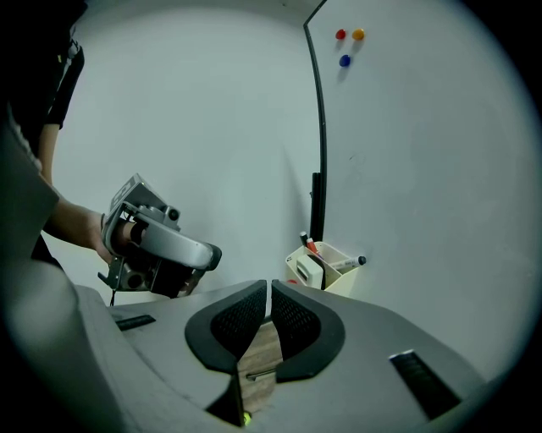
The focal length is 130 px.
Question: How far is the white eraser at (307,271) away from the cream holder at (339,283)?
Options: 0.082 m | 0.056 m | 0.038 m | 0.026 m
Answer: 0.056 m

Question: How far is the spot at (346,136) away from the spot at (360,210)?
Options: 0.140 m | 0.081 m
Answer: 0.140 m

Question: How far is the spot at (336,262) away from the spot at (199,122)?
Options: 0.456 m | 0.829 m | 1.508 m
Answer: 0.829 m

